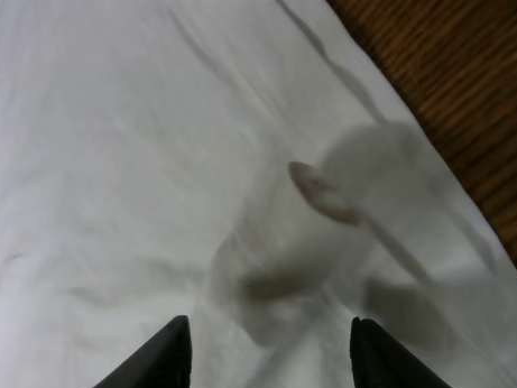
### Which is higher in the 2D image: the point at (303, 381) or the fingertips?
the fingertips

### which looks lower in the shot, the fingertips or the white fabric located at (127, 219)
the fingertips

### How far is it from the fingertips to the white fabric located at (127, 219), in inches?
3.9 inches

